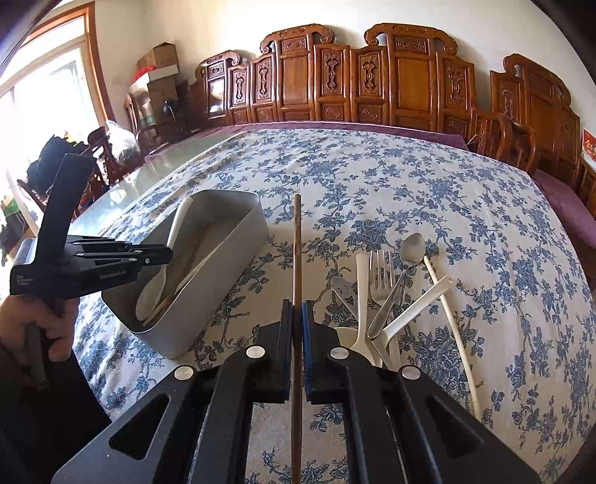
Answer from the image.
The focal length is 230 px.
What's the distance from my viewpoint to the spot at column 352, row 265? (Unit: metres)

0.242 m

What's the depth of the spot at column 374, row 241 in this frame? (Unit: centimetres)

26.3 cm

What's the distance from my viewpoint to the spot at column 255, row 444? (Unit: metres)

0.125 m

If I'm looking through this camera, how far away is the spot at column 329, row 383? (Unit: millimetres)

69 mm

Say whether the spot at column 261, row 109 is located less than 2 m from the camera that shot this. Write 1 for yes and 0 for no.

1

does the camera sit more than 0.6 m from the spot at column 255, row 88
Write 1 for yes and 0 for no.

1

